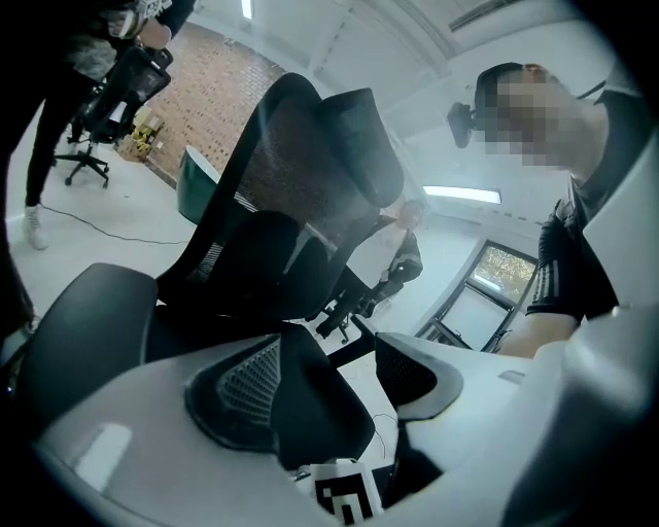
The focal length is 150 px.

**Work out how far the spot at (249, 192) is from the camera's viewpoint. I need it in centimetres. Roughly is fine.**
25 cm

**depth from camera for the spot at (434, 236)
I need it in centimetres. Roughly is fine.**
268 cm

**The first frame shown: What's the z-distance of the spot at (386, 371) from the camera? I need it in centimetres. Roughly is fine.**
9 cm

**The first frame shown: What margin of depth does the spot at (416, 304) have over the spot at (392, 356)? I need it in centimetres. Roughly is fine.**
224 cm

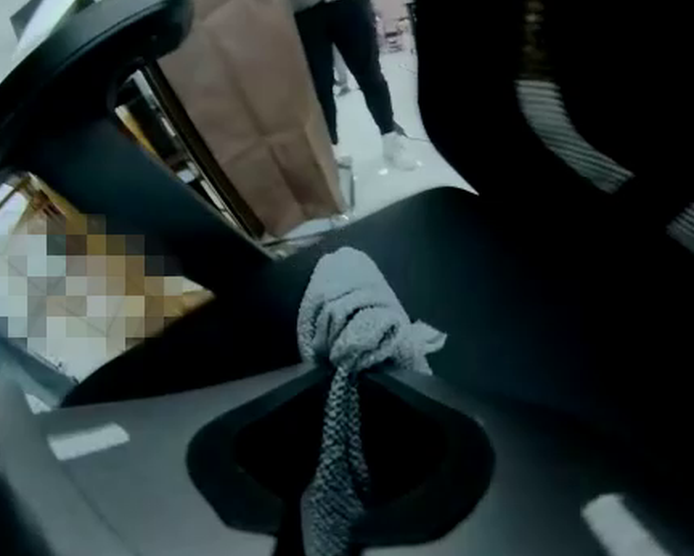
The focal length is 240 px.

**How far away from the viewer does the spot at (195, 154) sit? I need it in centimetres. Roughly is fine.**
50 cm

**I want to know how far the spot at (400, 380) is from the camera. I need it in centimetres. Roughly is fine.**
9 cm

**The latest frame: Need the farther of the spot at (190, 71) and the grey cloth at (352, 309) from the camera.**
the spot at (190, 71)

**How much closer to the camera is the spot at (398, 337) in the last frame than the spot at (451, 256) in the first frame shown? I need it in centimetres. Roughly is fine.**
214 cm

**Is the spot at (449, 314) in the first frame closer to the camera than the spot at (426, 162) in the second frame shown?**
nope

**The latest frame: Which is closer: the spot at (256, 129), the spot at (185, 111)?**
the spot at (185, 111)

